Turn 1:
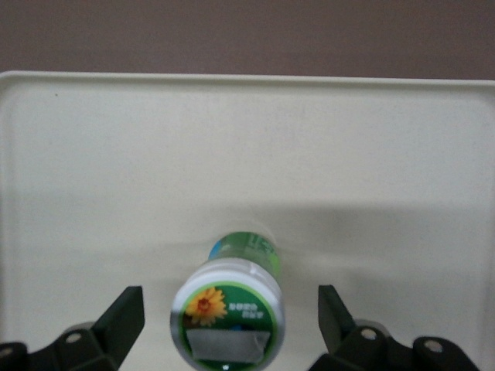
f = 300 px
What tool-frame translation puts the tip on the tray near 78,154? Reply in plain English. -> Approximately 120 millimetres left, 67 millimetres up and 75 millimetres forward.
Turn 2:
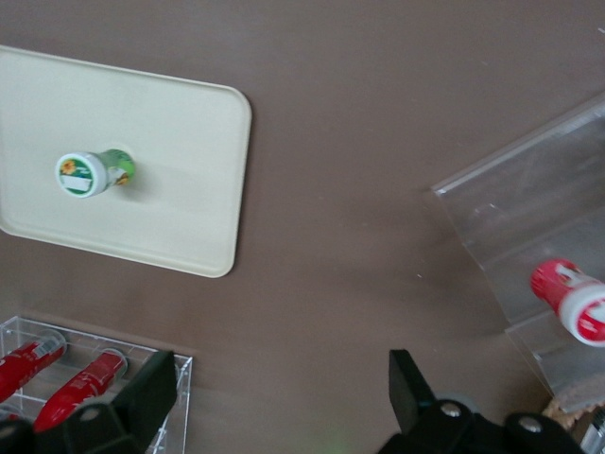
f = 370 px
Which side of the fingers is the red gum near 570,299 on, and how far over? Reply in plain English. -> About 247 millimetres right, I think.
